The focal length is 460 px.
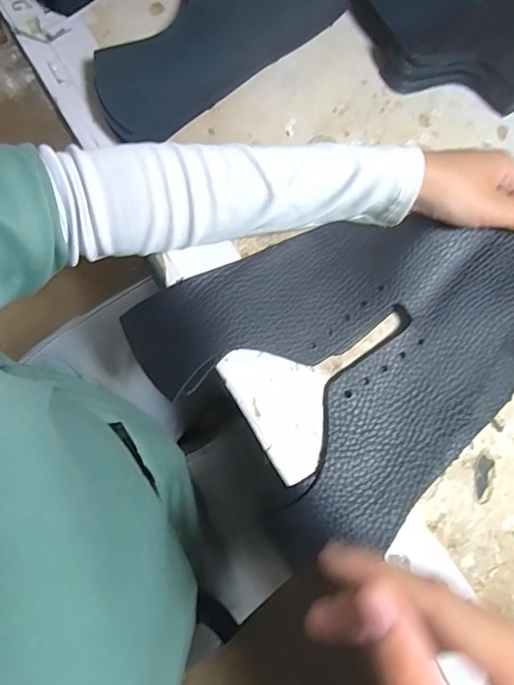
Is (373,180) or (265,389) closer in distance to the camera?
(373,180)

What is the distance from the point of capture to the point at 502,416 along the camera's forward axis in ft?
1.097

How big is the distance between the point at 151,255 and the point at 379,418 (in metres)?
0.199

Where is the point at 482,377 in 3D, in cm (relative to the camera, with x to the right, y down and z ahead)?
(15.9, 2.3, 33.4)

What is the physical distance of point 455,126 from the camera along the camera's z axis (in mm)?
368

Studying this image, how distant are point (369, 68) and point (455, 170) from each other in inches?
6.32

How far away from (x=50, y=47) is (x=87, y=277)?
706 millimetres

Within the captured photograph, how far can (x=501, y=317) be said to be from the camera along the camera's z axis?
33.5cm

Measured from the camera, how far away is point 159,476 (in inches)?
15.51

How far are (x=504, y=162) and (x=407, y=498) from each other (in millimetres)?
227

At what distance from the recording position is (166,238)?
310mm

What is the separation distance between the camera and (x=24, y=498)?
19.4cm

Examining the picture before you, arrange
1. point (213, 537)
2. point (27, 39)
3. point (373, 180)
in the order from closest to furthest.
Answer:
point (373, 180) < point (27, 39) < point (213, 537)

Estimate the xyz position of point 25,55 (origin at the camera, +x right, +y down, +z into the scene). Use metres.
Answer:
(-0.199, -0.247, 0.368)

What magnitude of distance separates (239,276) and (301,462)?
136 millimetres

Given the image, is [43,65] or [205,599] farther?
[205,599]

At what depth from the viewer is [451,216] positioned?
11.36 inches

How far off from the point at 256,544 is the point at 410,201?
1.204 feet

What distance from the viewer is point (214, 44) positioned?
348 mm

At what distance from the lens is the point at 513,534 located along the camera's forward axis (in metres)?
0.323

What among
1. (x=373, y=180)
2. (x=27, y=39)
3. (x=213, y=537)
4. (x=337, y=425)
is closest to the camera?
(x=373, y=180)

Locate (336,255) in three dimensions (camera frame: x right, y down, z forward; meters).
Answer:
(0.058, -0.065, 0.337)

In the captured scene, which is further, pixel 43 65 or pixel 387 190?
pixel 43 65
